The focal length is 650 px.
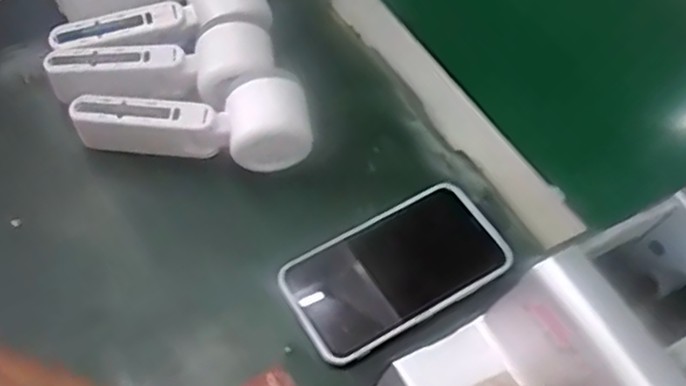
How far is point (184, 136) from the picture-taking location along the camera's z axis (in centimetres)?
44.4

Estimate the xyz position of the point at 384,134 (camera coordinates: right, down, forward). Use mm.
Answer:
(29, -44, 498)

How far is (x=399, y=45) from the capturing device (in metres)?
0.556

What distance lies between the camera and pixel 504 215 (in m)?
0.490

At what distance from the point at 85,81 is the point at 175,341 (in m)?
0.204

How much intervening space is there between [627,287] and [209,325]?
242 millimetres

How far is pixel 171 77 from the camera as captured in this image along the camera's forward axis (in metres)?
0.469

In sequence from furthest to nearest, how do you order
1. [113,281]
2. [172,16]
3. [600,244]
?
[172,16] → [113,281] → [600,244]

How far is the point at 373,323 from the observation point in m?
0.424

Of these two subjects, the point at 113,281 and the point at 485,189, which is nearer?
the point at 113,281

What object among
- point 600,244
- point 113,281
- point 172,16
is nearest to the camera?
point 600,244

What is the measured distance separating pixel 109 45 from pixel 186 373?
249 millimetres

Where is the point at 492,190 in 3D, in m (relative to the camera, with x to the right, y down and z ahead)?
(0.105, -0.002, 0.497)

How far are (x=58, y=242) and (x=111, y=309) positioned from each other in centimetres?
6.7

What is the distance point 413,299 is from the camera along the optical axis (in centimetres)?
43.4

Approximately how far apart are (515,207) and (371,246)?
0.380 ft

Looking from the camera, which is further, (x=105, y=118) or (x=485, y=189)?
(x=485, y=189)

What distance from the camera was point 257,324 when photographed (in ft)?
1.358

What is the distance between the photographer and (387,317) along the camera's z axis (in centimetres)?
42.6

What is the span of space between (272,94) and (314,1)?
15.2 centimetres

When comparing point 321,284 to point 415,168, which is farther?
point 415,168

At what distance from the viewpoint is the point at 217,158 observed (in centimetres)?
47.1

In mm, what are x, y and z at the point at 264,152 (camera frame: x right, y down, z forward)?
(-56, -28, 451)
